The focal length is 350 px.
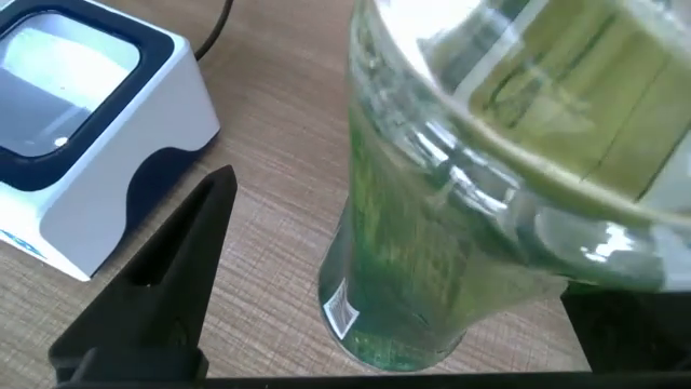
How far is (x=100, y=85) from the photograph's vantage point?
16.6cm

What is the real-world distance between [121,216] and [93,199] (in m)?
0.020

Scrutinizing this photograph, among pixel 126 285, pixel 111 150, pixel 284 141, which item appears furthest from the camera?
pixel 284 141

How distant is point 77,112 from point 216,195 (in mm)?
106

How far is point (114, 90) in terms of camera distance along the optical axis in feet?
0.541

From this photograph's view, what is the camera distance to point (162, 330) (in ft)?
0.233

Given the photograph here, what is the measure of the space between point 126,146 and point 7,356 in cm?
11.0

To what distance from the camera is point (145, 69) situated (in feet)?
0.563

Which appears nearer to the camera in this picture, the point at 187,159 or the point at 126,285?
the point at 126,285

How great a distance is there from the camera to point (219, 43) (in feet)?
0.854

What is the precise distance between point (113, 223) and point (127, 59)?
3.21 inches

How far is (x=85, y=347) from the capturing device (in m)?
0.062

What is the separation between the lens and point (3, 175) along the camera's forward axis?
0.457 feet

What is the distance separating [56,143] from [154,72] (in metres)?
0.054

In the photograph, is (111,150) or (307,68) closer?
(111,150)

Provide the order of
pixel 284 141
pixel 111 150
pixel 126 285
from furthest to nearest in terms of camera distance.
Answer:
pixel 284 141 → pixel 111 150 → pixel 126 285

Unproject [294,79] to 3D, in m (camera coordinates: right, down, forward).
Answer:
(-0.035, -0.080, 0.245)

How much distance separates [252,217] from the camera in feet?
0.656

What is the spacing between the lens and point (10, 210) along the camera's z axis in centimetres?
13.7

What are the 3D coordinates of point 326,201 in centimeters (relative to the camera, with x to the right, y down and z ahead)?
(-1.1, 0.5, 20.7)

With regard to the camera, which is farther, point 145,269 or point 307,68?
point 307,68

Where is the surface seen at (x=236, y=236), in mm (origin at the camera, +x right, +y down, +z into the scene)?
(-60, 24, 194)
